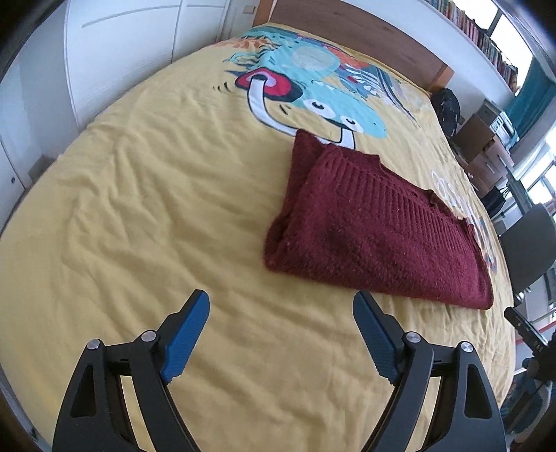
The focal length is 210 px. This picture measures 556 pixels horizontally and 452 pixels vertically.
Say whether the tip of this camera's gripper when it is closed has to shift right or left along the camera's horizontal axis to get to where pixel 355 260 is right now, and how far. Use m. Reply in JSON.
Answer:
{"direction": "right", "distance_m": 0.086}

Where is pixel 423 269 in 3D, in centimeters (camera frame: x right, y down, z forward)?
(20.8, 5.1, 25.4)

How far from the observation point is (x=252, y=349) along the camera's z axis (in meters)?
0.197

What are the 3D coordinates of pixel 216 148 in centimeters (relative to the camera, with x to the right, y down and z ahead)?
(-10.1, -13.6, 31.1)

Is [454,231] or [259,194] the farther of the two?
[454,231]

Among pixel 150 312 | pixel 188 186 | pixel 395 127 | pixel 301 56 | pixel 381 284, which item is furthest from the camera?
pixel 301 56

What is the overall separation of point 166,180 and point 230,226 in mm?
119

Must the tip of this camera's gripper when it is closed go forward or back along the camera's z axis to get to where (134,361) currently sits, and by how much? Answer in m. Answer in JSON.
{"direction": "back", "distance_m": 0.080}

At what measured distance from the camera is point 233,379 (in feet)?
0.586

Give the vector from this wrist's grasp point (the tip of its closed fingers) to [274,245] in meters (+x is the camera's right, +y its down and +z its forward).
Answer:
(-0.005, -0.022, 0.110)

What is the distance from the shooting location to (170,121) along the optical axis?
12.69 inches

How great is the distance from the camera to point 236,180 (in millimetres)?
288

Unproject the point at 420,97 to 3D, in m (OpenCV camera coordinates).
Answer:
(0.979, -0.945, 1.014)

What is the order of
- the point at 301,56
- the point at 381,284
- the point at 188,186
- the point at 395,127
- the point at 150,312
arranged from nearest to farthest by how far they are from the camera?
1. the point at 150,312
2. the point at 381,284
3. the point at 188,186
4. the point at 395,127
5. the point at 301,56

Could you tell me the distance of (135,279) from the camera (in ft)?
0.646

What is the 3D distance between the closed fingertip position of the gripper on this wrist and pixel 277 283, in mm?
108

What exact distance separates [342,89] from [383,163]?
0.457 m

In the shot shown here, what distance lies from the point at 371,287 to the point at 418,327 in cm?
13.6

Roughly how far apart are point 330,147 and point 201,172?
198 mm

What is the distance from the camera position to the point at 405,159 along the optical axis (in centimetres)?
48.6

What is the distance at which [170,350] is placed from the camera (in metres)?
0.062

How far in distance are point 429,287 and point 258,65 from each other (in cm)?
76.2

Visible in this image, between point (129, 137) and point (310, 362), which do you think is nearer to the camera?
point (310, 362)

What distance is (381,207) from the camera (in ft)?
0.914

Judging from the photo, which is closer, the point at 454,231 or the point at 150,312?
the point at 150,312

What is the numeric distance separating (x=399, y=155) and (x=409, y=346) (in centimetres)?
56.5

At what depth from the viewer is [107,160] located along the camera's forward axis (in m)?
0.251
